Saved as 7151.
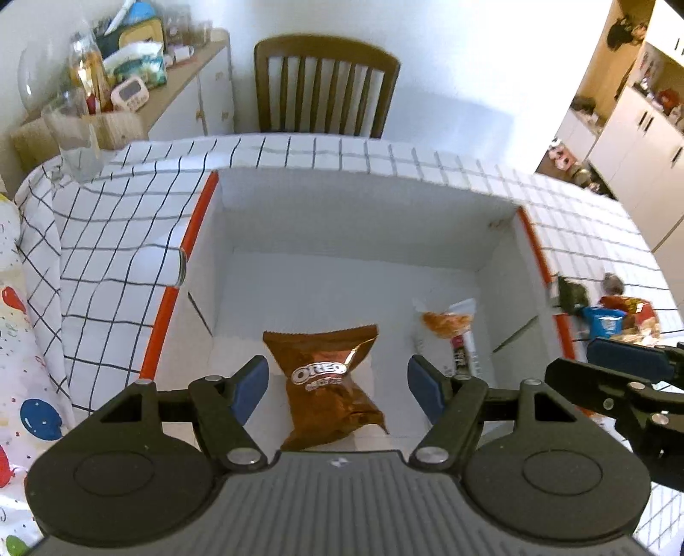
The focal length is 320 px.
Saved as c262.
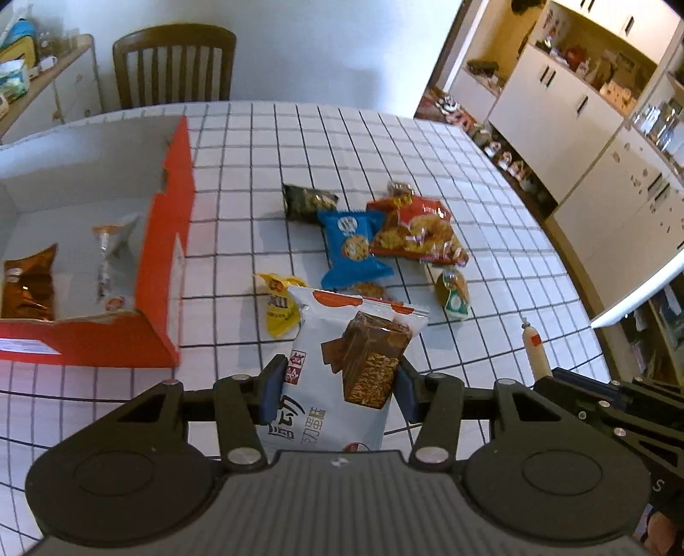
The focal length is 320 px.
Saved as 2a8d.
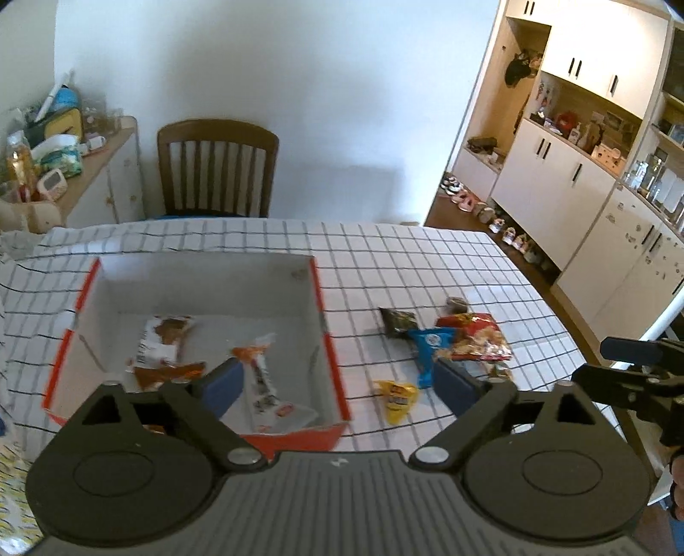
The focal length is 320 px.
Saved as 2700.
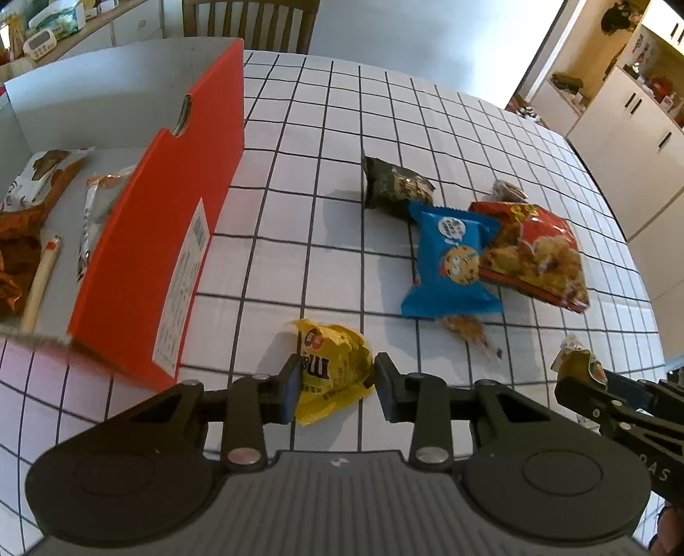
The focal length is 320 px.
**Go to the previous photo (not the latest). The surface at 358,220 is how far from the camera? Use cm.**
142.7 cm.

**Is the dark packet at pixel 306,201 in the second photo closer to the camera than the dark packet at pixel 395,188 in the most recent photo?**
Nope.

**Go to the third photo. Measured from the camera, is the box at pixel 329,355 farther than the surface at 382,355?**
Nope.

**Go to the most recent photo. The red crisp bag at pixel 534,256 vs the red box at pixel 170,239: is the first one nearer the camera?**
Nope.

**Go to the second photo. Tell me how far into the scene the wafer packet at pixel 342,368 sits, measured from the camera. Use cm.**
13.0 cm.

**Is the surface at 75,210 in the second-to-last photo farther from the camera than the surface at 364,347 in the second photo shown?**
Yep.

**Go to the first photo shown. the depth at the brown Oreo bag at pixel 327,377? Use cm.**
20.6 cm.

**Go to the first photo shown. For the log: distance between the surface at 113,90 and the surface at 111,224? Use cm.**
29.2 cm.

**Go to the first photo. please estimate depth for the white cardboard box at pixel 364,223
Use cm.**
28.6 cm.

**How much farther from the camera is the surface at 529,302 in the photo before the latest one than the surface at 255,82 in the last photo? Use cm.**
27.0 cm.

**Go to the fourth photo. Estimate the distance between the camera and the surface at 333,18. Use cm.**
74.1 cm.

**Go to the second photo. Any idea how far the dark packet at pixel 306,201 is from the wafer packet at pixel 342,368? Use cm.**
22.6 cm.

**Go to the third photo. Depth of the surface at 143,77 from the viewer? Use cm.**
75.2 cm.

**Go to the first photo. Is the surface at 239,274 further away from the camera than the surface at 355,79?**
Nope.

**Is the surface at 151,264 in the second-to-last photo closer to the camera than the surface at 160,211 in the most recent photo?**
Nope.

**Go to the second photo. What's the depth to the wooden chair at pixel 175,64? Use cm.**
77.0 cm.

